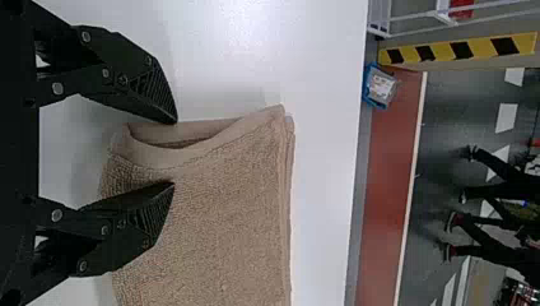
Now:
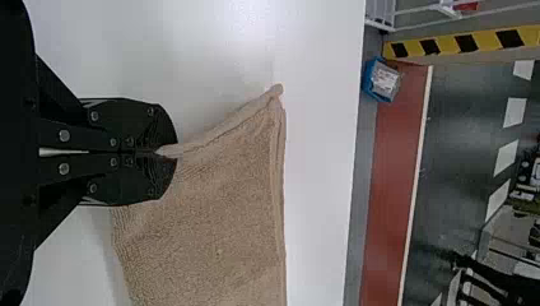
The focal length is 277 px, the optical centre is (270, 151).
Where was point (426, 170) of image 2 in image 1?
[420, 175]
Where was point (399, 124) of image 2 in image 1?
[394, 129]
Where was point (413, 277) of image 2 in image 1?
[408, 282]
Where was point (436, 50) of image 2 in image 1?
[431, 56]
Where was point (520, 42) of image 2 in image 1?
[514, 50]
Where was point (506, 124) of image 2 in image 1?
[498, 129]
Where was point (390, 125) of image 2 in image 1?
[385, 131]
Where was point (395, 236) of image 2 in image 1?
[390, 242]
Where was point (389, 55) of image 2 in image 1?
[384, 61]
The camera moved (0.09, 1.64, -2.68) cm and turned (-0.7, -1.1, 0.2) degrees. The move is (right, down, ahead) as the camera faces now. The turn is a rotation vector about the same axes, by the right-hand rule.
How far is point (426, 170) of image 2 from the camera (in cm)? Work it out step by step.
In image 1: (420, 175)
Lens distortion: small
Corrected for the turn = (420, 175) rotated by (0.7, 1.1, -0.2) degrees = (427, 171)
Disparity in x = 427 - 426 = 1 px, too small to triangulate
Depth by eye: about 288.4 cm
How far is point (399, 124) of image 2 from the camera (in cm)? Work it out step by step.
In image 1: (394, 129)
Lens distortion: small
Corrected for the turn = (394, 129) rotated by (0.7, 1.1, -0.2) degrees = (400, 125)
Disparity in x = 400 - 399 = 1 px, too small to triangulate
Depth by eye: about 229.3 cm
